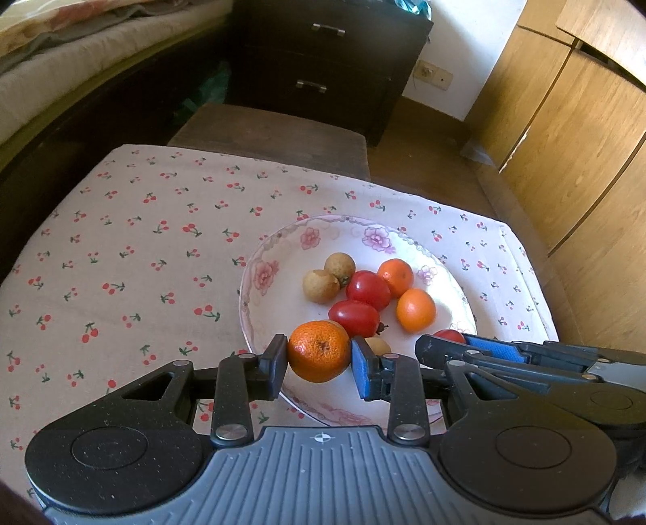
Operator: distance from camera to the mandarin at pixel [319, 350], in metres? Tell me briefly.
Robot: About 0.14 metres from the camera.
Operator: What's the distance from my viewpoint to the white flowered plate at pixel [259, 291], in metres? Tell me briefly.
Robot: 0.21 metres or so.
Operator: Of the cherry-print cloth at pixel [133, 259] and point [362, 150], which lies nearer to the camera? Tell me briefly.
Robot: Should be the cherry-print cloth at pixel [133, 259].
